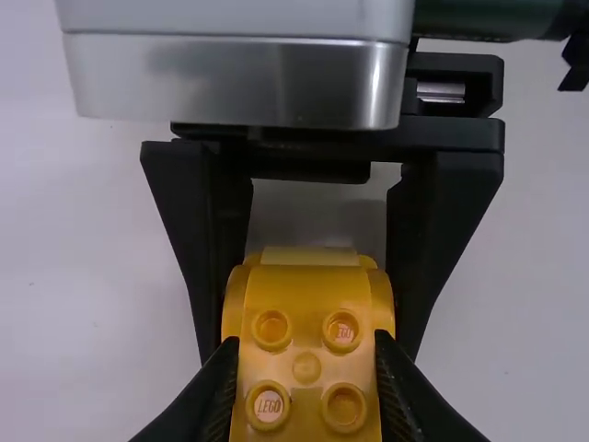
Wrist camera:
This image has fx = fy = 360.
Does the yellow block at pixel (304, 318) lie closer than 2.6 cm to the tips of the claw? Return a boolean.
True

